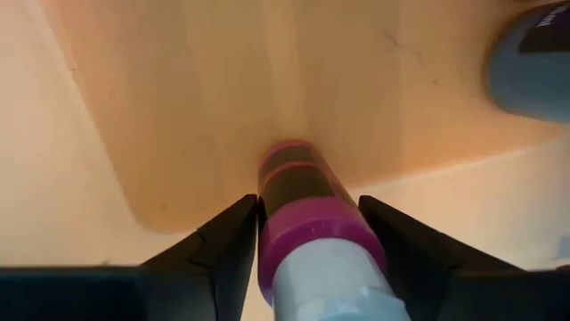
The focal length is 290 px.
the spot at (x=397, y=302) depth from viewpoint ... 57 mm
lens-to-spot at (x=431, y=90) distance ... 140 mm
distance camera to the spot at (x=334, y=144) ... 145 mm
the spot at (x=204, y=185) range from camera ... 146 mm
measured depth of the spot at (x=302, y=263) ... 66 mm
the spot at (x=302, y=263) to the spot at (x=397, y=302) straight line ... 21 mm
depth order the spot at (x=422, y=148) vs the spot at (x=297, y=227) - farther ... The spot at (x=422, y=148)
